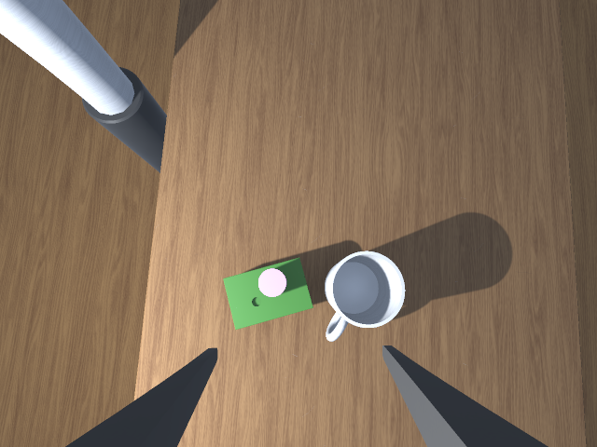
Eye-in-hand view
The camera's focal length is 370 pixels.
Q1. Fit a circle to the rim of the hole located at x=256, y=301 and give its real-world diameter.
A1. roughly 1.2 cm

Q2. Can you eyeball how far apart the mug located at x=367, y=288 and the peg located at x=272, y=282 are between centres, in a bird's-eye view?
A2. roughly 10.8 cm

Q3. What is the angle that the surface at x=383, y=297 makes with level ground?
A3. roughly 88 deg

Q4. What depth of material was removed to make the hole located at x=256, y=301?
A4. roughly 0.4 cm

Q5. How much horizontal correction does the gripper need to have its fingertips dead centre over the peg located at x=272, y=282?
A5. roughly 3.7 cm

